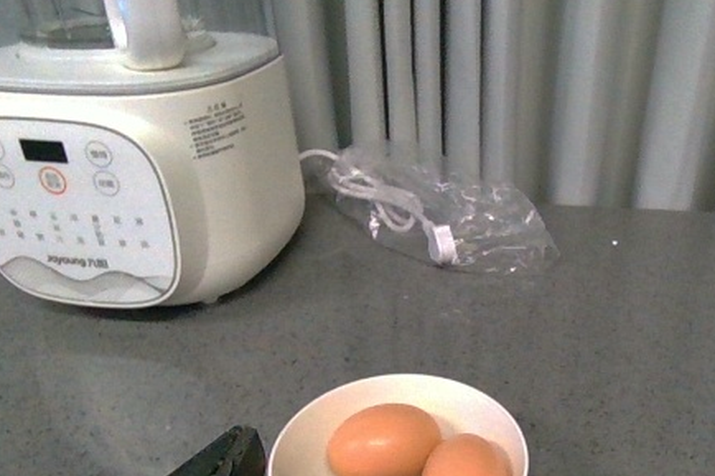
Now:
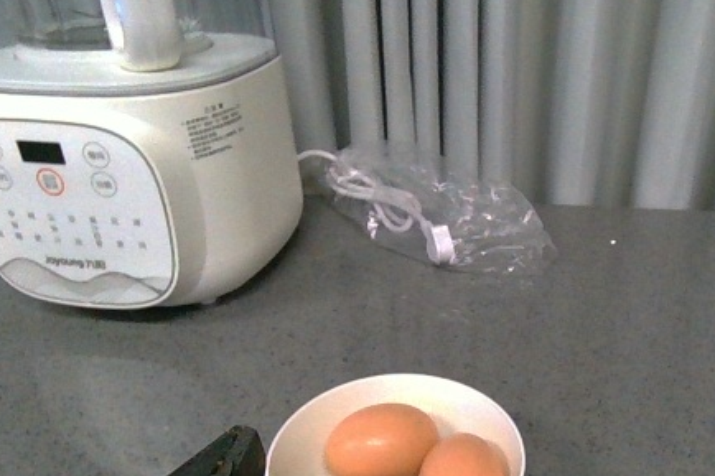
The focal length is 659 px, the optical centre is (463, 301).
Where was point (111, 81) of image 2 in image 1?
[113, 80]
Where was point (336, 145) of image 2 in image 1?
[338, 145]
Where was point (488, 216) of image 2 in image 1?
[490, 216]
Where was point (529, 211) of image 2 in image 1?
[531, 211]
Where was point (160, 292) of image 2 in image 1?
[162, 291]
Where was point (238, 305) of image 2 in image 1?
[239, 304]
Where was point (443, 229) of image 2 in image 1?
[445, 229]
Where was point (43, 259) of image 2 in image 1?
[45, 258]
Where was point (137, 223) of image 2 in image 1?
[140, 222]
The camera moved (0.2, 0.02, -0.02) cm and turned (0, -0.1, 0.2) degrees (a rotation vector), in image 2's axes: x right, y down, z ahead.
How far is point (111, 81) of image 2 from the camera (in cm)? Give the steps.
In image 1: (113, 80)
Lens distortion: small
With the camera's turn undone = (113, 80) rotated by (0, 0.1, -0.2) degrees = (114, 81)
Shift in x = 114 - 111 = 3 px, too small to triangulate
Depth by eye ≈ 39.8 cm
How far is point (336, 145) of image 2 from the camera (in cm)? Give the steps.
In image 1: (338, 145)
Lens distortion: small
With the camera's turn undone = (338, 145) rotated by (0, 0.1, -0.2) degrees = (339, 145)
Shift in x = 339 - 336 = 3 px, too small to triangulate
Depth by eye ≈ 72.7 cm
